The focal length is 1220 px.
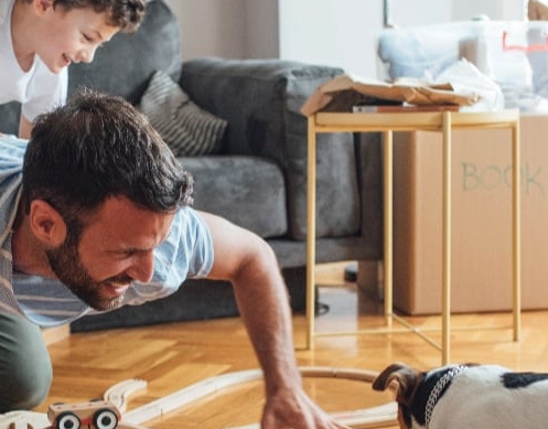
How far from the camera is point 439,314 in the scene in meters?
2.91

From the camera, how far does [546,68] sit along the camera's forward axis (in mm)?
3000

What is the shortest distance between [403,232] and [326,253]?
7.6 inches

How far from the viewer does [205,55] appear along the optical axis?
378 centimetres

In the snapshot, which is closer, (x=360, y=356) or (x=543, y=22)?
(x=360, y=356)

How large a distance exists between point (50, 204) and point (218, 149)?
171 centimetres

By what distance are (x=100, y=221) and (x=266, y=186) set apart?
1.49 m

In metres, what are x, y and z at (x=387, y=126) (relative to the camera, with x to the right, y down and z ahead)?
(0.22, -0.17, 2.39)

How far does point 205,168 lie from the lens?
8.85ft

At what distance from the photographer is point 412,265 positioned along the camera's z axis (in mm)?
2874

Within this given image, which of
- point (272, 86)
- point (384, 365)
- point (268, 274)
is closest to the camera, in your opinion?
point (268, 274)

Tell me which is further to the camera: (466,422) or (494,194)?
(494,194)

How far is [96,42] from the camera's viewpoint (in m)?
2.11

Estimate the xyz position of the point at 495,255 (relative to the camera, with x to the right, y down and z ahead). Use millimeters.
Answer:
(517, 96, 2879)

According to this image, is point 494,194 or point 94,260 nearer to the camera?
point 94,260

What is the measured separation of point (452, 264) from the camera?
2.87 metres

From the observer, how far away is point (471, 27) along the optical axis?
2938 millimetres

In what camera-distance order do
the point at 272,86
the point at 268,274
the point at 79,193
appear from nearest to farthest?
the point at 79,193, the point at 268,274, the point at 272,86

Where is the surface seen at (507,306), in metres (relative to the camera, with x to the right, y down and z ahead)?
(0.55, 0.22, 2.91)

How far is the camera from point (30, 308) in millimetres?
1457

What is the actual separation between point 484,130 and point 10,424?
1.45 meters

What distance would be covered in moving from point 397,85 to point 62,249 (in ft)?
4.00

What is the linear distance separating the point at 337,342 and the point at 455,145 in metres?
0.55
